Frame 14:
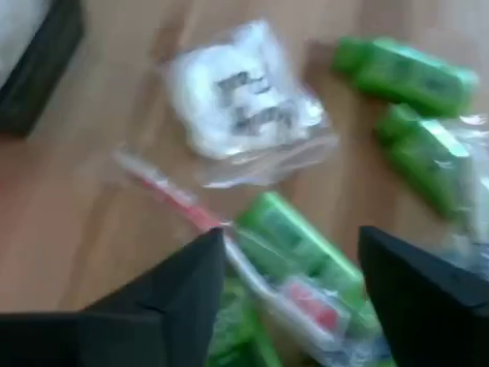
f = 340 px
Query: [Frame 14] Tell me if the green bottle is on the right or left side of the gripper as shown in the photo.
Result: right
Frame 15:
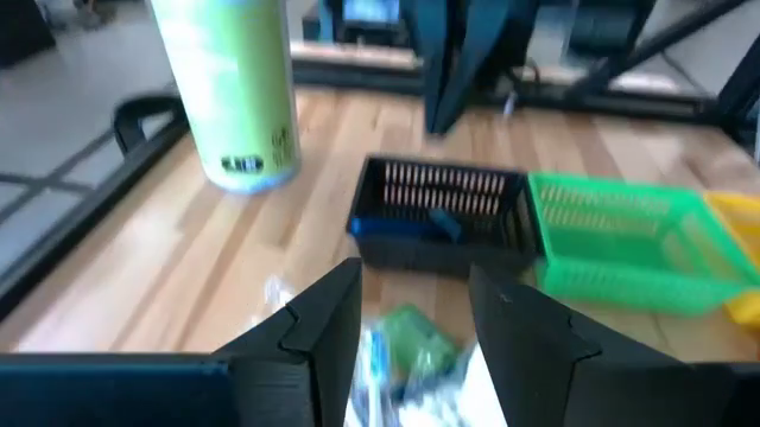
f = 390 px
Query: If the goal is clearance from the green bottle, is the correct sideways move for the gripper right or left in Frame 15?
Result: right
